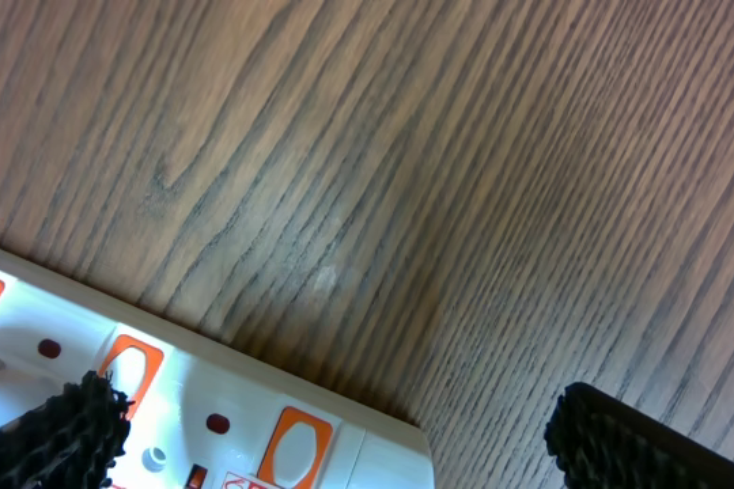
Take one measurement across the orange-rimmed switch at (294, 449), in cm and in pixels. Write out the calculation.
Real size ≈ 1.5 cm
Endpoints: (271, 441), (322, 460)
Size in the image = √((322 - 271)² + (460 - 441)²) = 54 px
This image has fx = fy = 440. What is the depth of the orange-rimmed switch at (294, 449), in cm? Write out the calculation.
Distance from the camera = focal length × real size / size in the image = 440 × 1.5 / 54 = 12.2 cm
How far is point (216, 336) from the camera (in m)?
0.150
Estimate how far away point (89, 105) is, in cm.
15.2
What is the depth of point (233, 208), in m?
0.149
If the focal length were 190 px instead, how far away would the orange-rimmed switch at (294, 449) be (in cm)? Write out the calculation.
Distance from the camera = focal length × real size / size in the image = 190 × 1.5 / 54 = 5.3 cm
